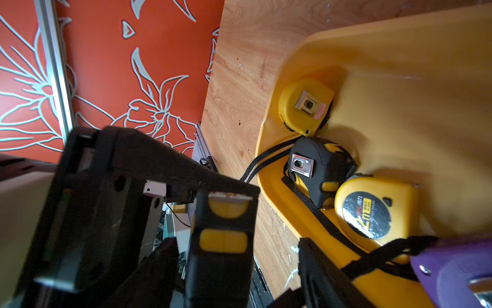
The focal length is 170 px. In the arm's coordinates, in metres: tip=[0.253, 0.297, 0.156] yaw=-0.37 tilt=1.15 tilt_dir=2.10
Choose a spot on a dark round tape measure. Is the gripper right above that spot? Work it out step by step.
Dark round tape measure: pixel (366, 213)
Going straight down, the gripper lands at: (242, 248)
Gap right in the image ≈ 0.011 m
Gap up in the image ≈ 0.010 m
Image right, in the arm's axes = (cos(yaw), sin(yaw)) = (cos(-0.37), sin(-0.37)) = (0.932, -0.362)
Image up, in the arm's axes = (-sin(yaw), cos(yaw)) = (0.362, 0.932)
Move = gap right × image right + gap up × image up = 0.011 × (0.932, -0.362) + 0.010 × (0.362, 0.932) = (0.014, 0.005) m
New position = tip + move = (0.253, 0.297) + (0.014, 0.005) = (0.267, 0.302) m
Distance to move = √(0.014² + 0.005²) = 0.015 m
Lined up (within 0.02 m)? 0.015 < 0.02, so yes
